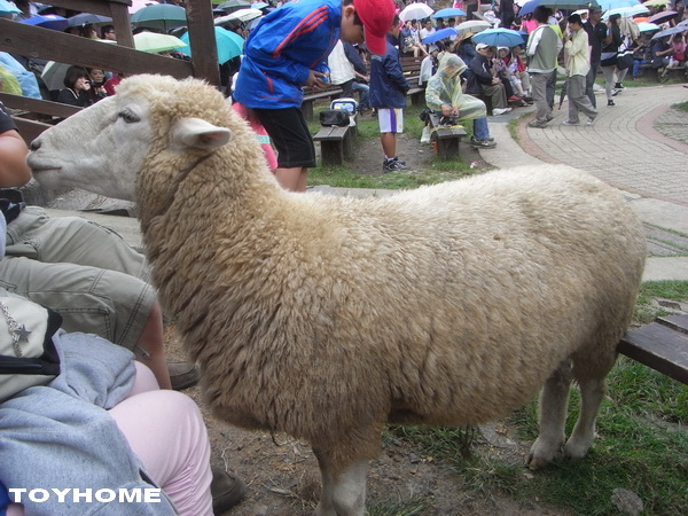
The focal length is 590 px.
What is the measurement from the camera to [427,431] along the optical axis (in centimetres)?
279

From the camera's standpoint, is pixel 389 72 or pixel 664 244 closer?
pixel 664 244

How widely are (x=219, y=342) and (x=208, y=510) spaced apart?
487 millimetres

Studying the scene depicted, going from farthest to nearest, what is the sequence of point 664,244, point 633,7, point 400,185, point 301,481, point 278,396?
1. point 633,7
2. point 400,185
3. point 664,244
4. point 301,481
5. point 278,396

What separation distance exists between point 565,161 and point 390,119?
260 centimetres

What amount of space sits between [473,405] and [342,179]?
18.3 feet

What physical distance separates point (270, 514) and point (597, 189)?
1.82m

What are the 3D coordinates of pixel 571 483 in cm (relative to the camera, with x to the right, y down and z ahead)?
(97, 96, 252)

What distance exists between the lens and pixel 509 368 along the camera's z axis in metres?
1.98

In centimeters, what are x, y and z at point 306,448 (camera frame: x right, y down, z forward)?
(-17, 87, 271)

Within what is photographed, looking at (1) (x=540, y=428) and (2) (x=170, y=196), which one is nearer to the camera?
(2) (x=170, y=196)

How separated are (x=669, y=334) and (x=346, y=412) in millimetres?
1456

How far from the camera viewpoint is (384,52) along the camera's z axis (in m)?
3.67

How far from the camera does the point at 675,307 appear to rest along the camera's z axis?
12.2ft

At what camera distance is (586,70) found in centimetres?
1065

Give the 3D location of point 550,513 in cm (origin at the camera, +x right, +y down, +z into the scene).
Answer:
(83, 102, 238)

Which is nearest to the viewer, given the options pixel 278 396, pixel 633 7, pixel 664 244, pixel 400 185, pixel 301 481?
pixel 278 396

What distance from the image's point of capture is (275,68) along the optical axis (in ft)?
12.3

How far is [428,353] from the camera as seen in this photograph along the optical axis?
6.07ft

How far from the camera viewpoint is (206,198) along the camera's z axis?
1.88 m

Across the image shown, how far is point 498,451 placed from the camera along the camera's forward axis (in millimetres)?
2740

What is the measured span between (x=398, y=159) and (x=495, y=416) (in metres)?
6.71

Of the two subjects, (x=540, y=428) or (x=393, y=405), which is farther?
(x=540, y=428)
